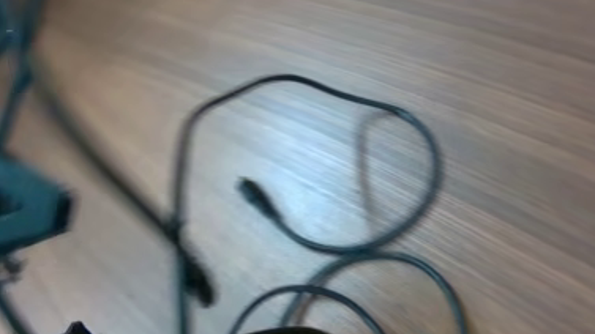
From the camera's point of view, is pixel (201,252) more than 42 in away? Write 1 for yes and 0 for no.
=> 0
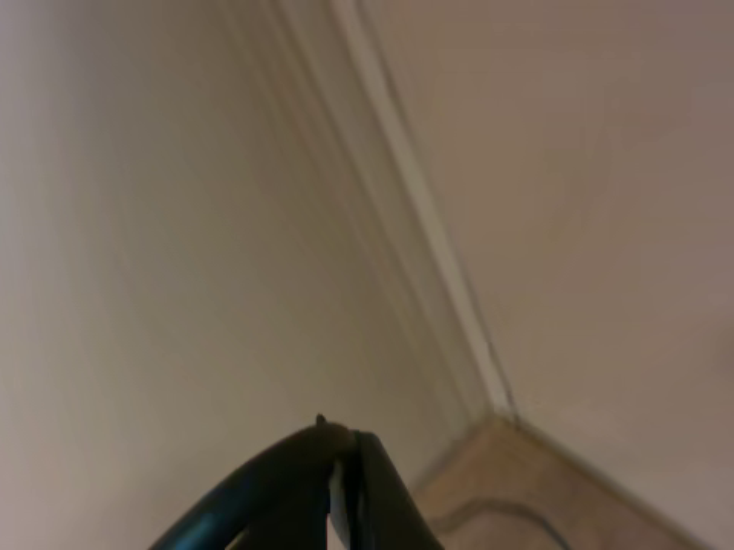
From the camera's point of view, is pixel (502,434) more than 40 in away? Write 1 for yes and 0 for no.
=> 0
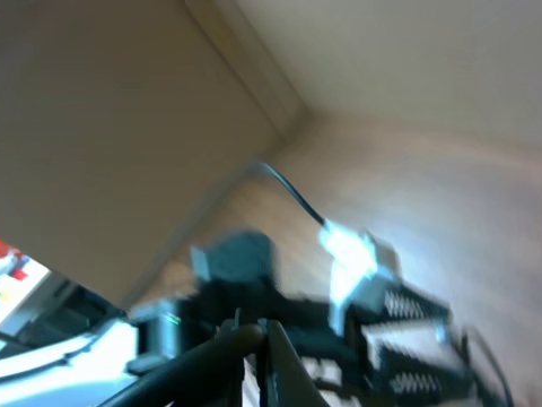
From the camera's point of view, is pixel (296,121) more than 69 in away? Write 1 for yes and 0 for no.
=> 0
